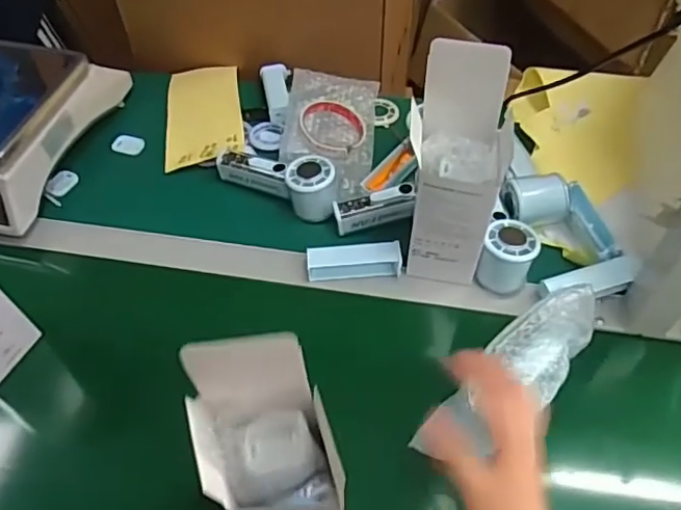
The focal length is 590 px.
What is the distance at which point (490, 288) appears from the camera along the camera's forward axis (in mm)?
634

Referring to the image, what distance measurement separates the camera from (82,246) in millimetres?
696

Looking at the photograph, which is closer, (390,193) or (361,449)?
(390,193)

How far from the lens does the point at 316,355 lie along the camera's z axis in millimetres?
817

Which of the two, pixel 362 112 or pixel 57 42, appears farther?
pixel 57 42

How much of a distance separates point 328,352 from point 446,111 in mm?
398

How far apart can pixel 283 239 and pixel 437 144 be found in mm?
246

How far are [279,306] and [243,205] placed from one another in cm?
15.7

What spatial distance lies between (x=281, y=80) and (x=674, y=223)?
1.720 feet

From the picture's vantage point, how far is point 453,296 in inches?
25.90

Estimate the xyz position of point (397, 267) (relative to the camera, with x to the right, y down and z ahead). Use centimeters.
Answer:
(6.2, 1.3, 64.2)

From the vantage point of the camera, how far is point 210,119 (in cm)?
78.0

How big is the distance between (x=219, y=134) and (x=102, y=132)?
16.9cm

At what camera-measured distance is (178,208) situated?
73.3 centimetres

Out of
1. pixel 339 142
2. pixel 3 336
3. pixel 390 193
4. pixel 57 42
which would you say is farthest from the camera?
pixel 57 42

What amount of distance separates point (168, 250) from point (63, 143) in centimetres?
18.2

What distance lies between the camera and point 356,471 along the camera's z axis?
804 mm

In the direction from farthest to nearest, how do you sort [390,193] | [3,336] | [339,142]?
[339,142] → [390,193] → [3,336]

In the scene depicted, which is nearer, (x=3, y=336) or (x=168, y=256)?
(x=3, y=336)

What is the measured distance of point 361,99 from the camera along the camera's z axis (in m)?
0.80

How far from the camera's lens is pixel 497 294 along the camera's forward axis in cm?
64.0

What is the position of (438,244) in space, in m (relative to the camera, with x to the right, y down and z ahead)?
(0.098, -0.011, 0.599)

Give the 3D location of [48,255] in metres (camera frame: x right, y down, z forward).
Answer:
(-0.353, 0.000, 0.711)
